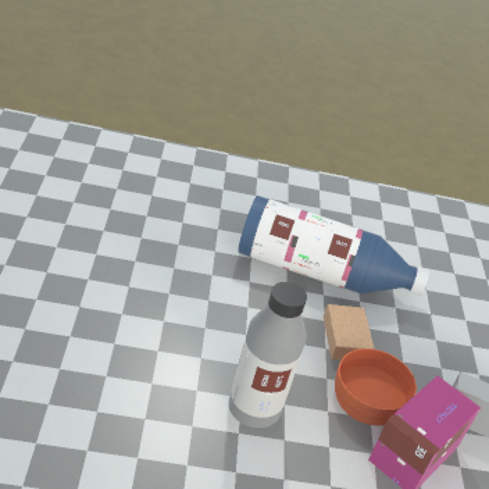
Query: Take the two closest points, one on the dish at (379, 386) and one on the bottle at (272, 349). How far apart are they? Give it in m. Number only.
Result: 0.05
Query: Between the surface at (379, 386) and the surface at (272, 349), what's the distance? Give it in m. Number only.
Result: 0.17
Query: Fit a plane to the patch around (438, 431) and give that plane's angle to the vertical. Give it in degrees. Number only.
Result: 90
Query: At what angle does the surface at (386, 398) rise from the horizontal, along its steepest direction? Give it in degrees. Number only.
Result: 0
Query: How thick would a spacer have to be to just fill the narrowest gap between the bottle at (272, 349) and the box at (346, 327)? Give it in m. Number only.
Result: 0.08
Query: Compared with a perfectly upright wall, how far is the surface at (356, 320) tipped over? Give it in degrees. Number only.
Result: 90
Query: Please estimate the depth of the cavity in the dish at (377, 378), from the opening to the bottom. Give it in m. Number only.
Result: 0.02
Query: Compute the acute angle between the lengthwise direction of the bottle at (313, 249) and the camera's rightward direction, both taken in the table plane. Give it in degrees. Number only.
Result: 16
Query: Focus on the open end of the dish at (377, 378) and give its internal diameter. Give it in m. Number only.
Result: 0.08
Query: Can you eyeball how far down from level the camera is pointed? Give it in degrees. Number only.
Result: 37
